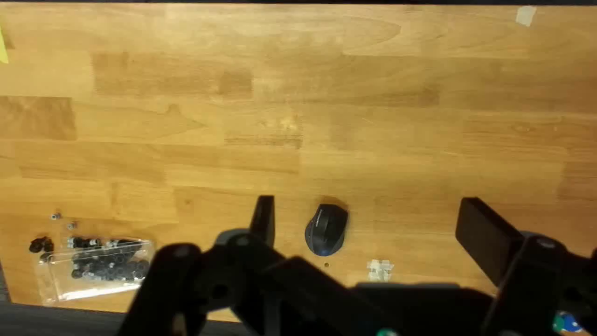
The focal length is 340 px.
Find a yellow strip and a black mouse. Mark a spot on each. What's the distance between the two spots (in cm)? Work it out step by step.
Yellow strip: pixel (3, 48), depth ~ 57.7 cm
Black mouse: pixel (324, 231), depth ~ 58.9 cm
Offset across the image ~ 62.5 cm
Depth offset = 58.9 - 57.7 = 1.2 cm
Distance = sqrt(offset across the image**2 + depth offset**2) = sqrt(62.5**2 + 1.2**2) = 62.5 cm
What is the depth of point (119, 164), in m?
0.623
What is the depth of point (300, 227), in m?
0.627
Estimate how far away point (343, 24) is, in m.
0.515
